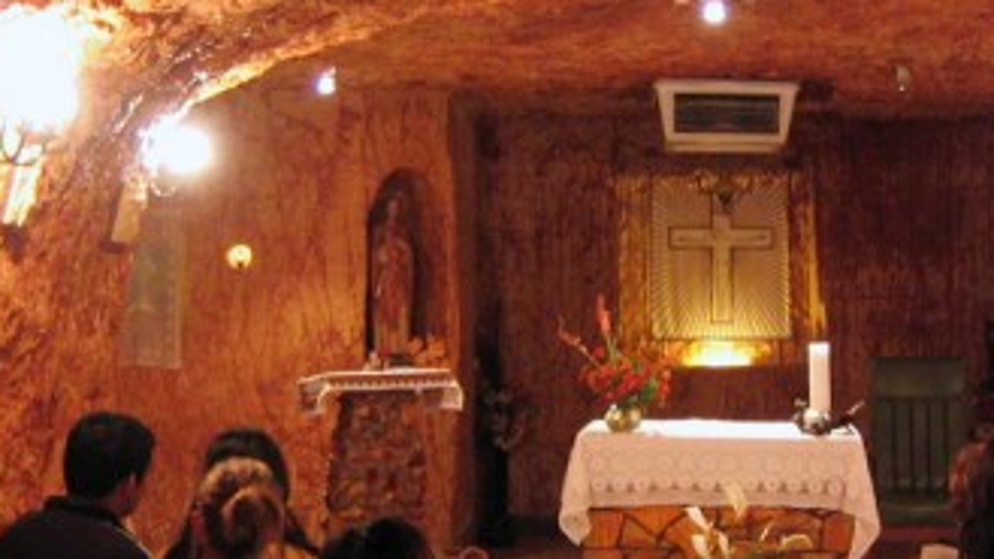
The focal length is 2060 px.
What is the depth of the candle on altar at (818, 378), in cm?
783.6
